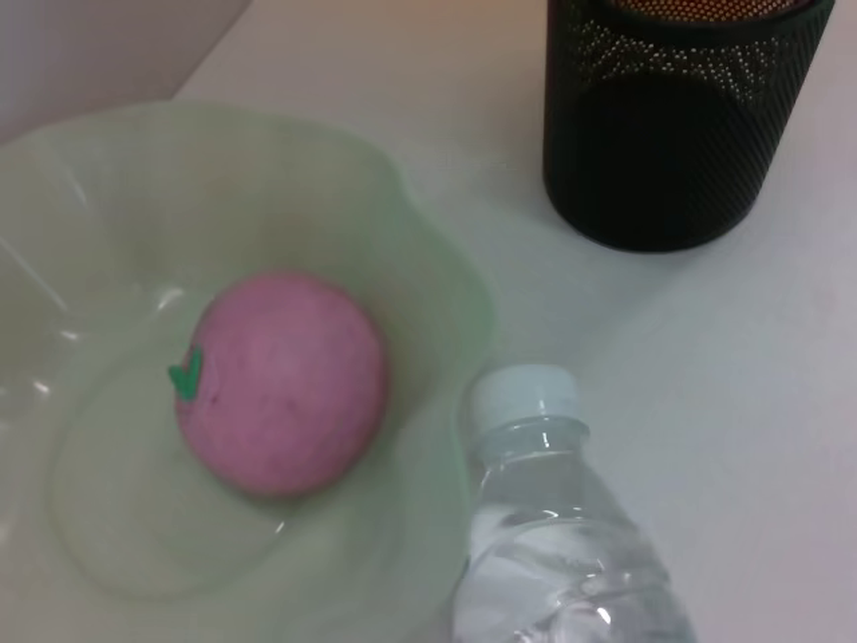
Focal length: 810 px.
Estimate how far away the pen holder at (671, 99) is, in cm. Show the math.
Actual span ≈ 7.4 cm
Edges: (545, 125), (785, 125)
Apparent span = 785 - 545 = 240 px
Depth = focal length × actual span / apparent span = 810 × 7.4 / 240 = 25.0 cm
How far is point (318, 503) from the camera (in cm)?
26.3
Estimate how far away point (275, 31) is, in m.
0.370
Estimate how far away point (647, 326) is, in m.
0.280
